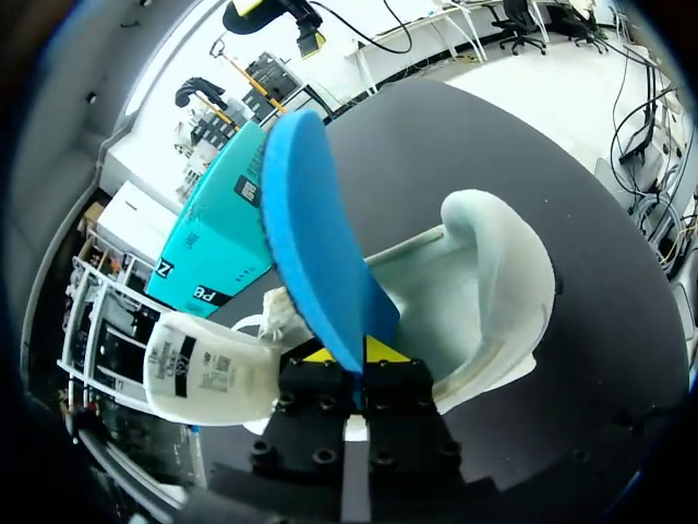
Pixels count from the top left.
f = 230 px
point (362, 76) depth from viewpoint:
218.4 cm
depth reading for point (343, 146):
40.4 cm
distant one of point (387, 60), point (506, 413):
Point (387, 60)
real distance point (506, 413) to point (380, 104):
54.7 cm
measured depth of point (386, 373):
7.9 cm
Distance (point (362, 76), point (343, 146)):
267.2 cm
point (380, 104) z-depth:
42.4 cm
